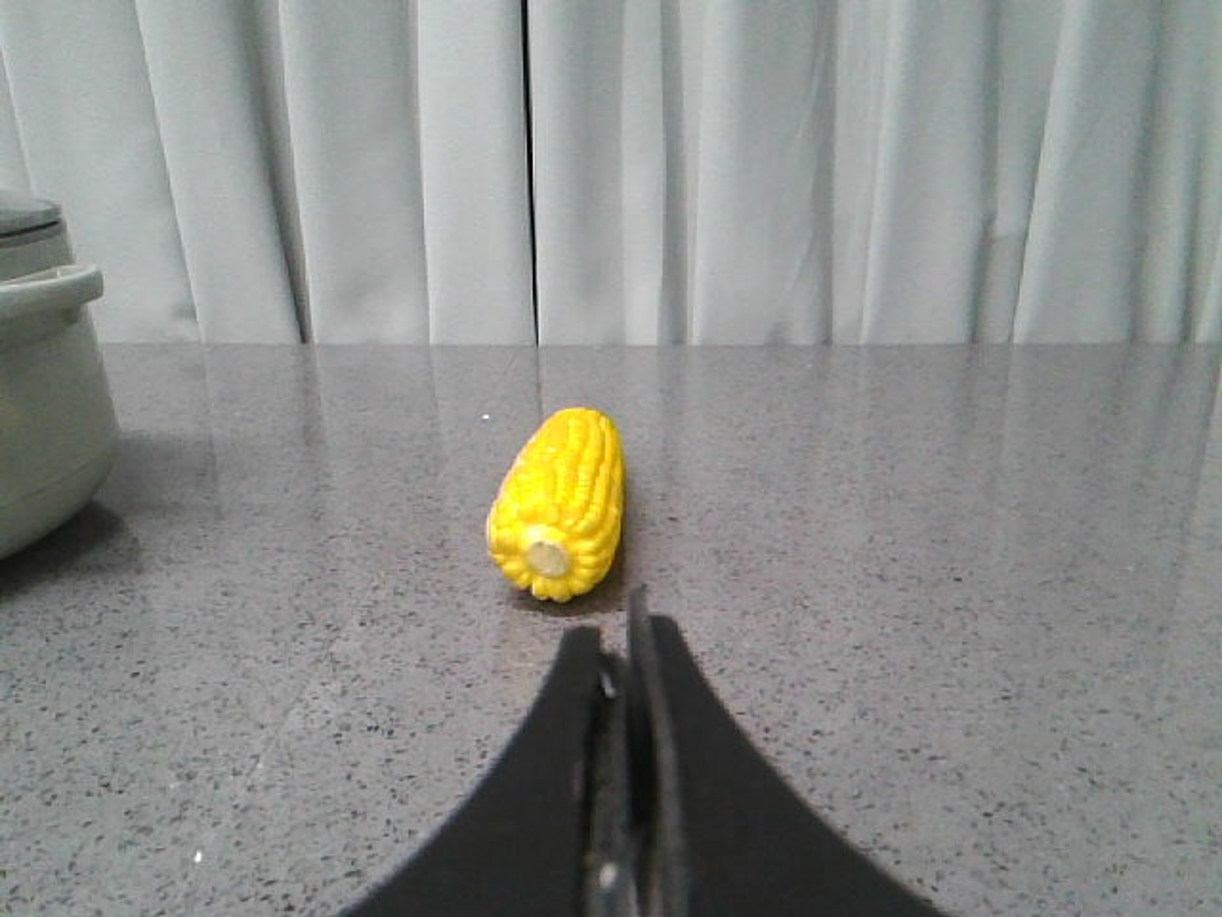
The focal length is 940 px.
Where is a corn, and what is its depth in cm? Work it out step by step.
Pixel: (558, 501)
Opposite edges: (507, 476), (621, 529)
Size in pixels = sqrt((621 - 507)**2 + (529 - 476)**2) = 126 px
Real size ~ 5.1 cm
Distance = focal length * real size / size in pixels = 940 * 5.1 / 126 = 38.0 cm
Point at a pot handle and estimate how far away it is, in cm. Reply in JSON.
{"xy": [48, 295], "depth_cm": 34.5}
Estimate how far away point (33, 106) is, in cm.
73.5
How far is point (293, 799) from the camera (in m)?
0.264
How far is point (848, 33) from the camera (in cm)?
68.7
